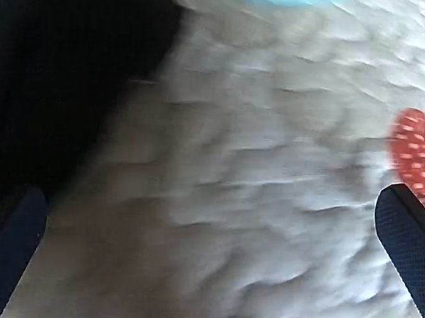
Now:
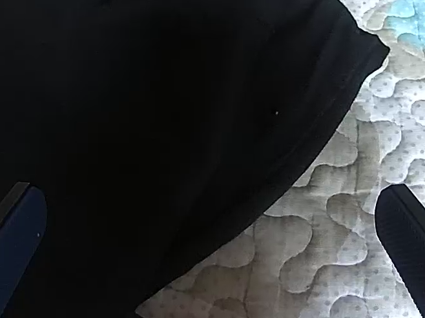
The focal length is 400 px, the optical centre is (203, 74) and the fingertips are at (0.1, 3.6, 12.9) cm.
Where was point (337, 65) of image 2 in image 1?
[114, 42]
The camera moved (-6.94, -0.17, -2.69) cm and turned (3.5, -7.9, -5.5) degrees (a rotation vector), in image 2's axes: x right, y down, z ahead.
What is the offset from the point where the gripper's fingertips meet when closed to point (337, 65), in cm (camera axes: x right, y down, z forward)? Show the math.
In image 1: (114, 42)
Lens distortion: small
With the camera's turn undone = (114, 42) rotated by (-3.5, 7.9, 5.5) degrees = (173, 61)
Shift in x = 173 - 337 = -164 px
Pixels from centre = 173 - 203 = -30 px
Depth = (focal length · move right - pixels from centre · move ahead) / shift = (400 · (-6.94) - (-30) · (-2.69)) / (-164) = (-2776 - 80.7) / (-164) = -2856.7 / (-164) = 17.4 cm
Right of the camera ≈ 6.1 cm
Down from the camera ≈ -0.4 cm
Offset = (right, down, depth) - fingertips = (6.1, -0.4, 17.4) - (0.1, 3.6, 12.9) = (6.0, -4.0, 4.5) cm
Is that point where the fingertips would close? no
